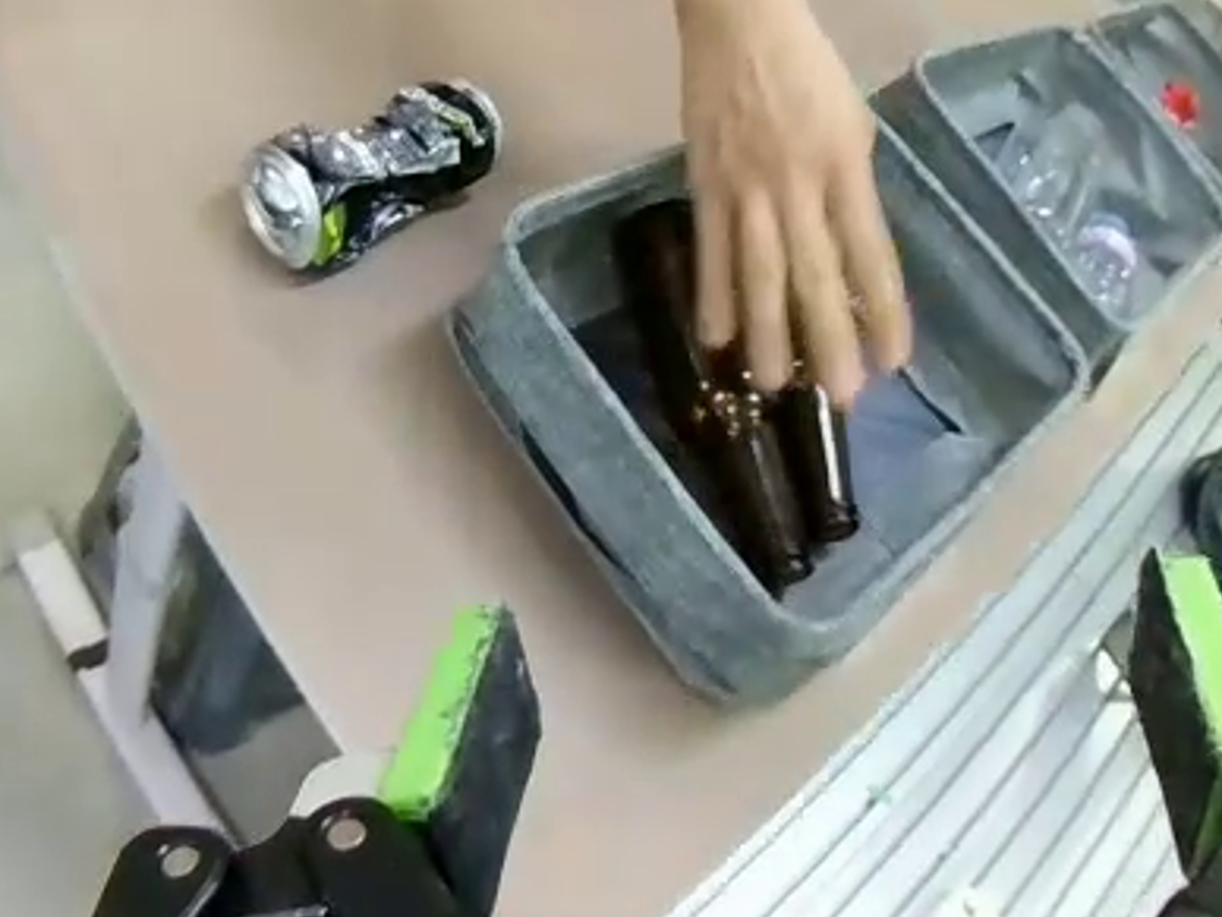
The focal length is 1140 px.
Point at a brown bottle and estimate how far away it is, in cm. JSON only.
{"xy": [713, 408], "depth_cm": 53.0}
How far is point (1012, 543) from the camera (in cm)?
61.7
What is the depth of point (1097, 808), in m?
0.712
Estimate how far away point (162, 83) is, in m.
0.536
